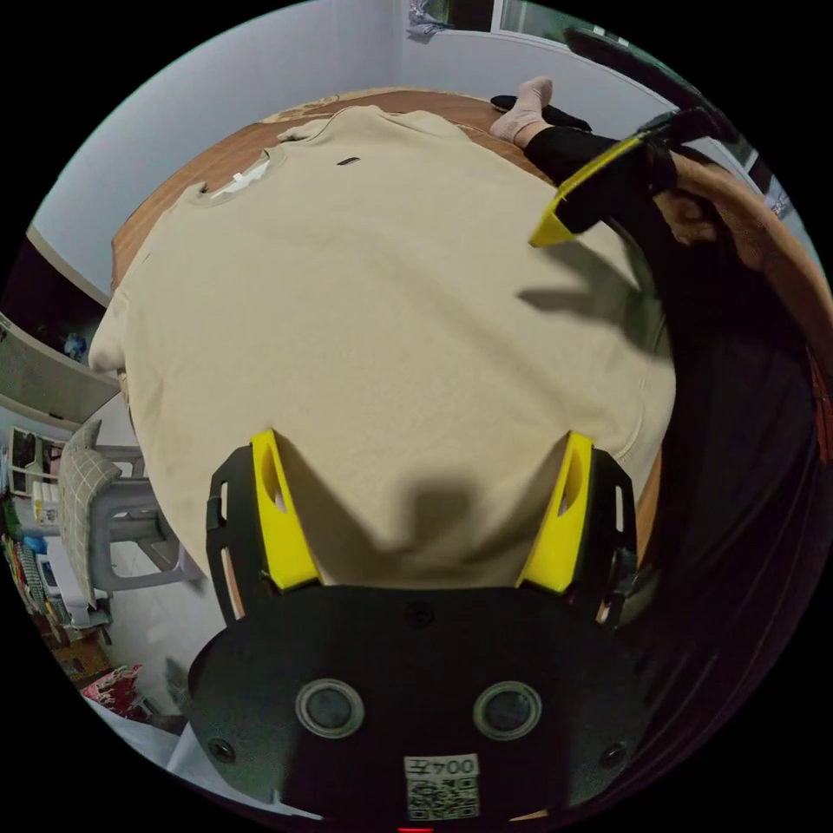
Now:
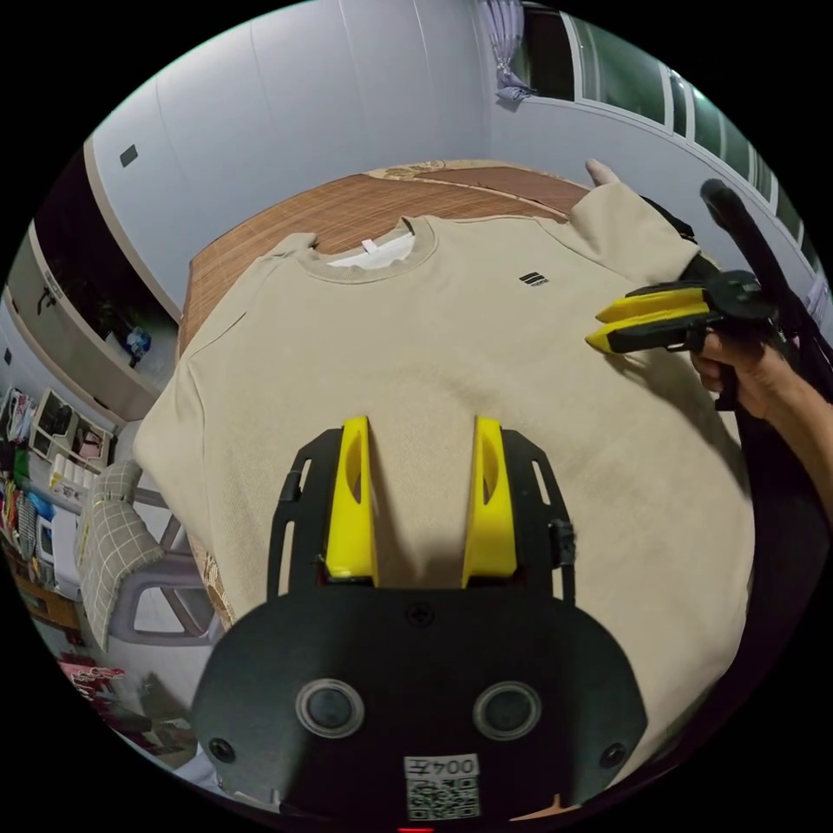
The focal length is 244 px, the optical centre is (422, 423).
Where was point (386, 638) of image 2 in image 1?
on the gripper
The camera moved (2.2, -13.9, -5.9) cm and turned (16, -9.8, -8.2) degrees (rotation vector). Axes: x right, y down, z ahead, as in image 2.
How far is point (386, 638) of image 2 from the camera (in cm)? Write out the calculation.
Match in image 1: it moves with the camera, so can't triangulate
Depth by eye: about 4.1 cm
